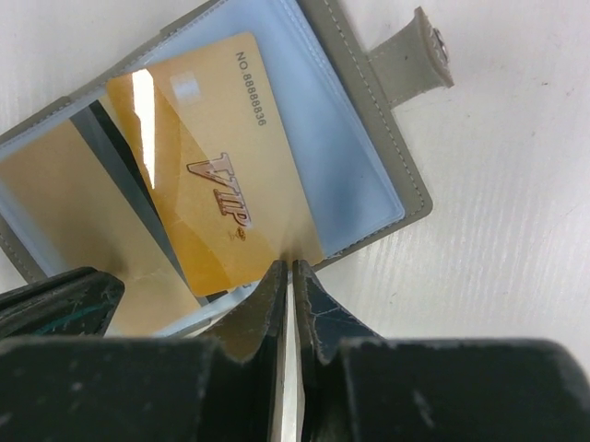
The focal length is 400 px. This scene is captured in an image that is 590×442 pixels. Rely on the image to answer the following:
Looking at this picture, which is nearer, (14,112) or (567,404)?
(567,404)

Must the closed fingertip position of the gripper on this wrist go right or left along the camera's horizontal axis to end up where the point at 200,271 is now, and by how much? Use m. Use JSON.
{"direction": "left", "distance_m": 0.034}

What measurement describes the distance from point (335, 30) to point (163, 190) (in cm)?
8.4

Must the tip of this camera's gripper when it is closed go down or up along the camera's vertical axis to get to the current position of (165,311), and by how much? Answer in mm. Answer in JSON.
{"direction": "down", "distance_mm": 20}

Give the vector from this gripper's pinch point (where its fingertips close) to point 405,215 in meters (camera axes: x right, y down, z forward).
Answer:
(0.045, -0.019, 0.004)

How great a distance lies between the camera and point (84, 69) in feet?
0.485

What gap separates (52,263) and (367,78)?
0.142 metres

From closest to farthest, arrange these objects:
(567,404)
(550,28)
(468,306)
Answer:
(567,404)
(550,28)
(468,306)

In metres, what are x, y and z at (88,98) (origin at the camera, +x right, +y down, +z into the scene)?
(-0.075, -0.044, 0.142)

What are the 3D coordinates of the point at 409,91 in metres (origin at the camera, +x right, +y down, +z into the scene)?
(0.042, -0.047, 0.146)

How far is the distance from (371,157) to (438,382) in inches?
4.69

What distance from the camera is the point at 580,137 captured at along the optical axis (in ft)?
0.485

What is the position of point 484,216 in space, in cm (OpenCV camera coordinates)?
(7.4, -0.2, 15.6)

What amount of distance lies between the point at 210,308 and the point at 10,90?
11.4 centimetres

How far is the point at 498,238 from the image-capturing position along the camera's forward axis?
157 millimetres

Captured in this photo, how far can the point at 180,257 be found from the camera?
0.154 metres

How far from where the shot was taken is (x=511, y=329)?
16.6cm

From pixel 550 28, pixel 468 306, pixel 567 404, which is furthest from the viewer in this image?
pixel 468 306

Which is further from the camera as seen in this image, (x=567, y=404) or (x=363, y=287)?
(x=363, y=287)

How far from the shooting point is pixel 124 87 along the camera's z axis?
0.138m

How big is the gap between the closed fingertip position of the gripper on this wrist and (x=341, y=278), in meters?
0.026

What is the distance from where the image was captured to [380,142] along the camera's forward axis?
14.7 cm

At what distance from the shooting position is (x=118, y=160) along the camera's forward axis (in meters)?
0.146

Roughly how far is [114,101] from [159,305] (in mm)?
80

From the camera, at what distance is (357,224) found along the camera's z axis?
14.9cm

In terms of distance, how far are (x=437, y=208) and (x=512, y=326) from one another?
0.061 m
